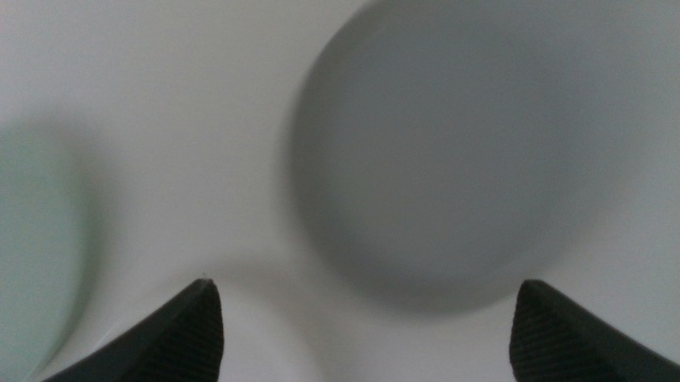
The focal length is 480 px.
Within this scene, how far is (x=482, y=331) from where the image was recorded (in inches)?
10.12

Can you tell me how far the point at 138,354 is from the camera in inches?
3.20

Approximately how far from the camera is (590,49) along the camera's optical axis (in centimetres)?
26.2

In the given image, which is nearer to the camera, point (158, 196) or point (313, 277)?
point (313, 277)

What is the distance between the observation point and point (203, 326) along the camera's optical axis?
10.5cm

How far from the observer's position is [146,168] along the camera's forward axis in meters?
0.332

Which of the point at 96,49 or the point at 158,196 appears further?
the point at 96,49

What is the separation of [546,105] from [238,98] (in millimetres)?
189

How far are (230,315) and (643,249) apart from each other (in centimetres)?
23.4

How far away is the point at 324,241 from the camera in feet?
0.942

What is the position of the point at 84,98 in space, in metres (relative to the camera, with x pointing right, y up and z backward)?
(-0.189, 0.068, -0.357)

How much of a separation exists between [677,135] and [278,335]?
24.4 centimetres

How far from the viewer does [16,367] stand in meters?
0.338

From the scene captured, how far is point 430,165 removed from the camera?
27.4cm

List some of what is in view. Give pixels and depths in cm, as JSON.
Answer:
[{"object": "grey bowl", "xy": [457, 159], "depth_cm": 27.0}, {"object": "mint green bowl", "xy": [31, 233], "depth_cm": 35.0}]

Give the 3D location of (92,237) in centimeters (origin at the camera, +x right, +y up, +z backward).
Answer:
(-17.2, -3.3, -33.6)

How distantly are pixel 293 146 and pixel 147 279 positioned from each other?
0.132 metres

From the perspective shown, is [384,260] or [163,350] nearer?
[163,350]
